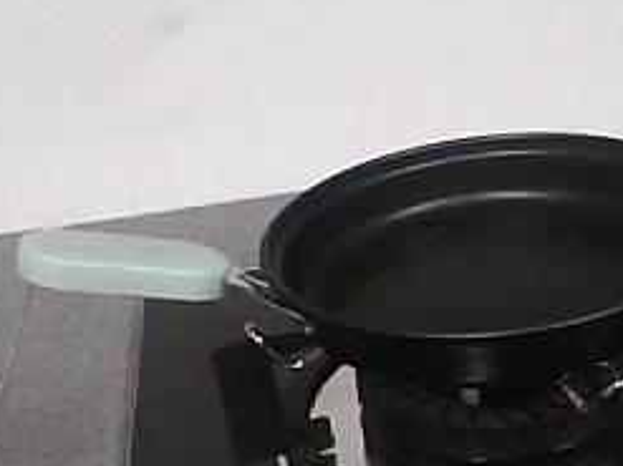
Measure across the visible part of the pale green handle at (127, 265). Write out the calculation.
Actual size ≈ 6.3 cm
Edge pixels: (17, 254), (225, 276)
Size in the image = √((225 − 17)² + (276 − 254)²) = 209 px
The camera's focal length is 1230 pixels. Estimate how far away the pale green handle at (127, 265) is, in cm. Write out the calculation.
Depth = focal length × actual size ÷ size in the image = 1230 × 6.3 ÷ 209 = 37.1 cm
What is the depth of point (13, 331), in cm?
59.8
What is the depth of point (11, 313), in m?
0.614
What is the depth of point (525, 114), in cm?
71.2
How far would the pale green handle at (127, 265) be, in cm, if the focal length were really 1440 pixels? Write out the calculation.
Depth = focal length × actual size ÷ size in the image = 1440 × 6.3 ÷ 209 = 43.4 cm
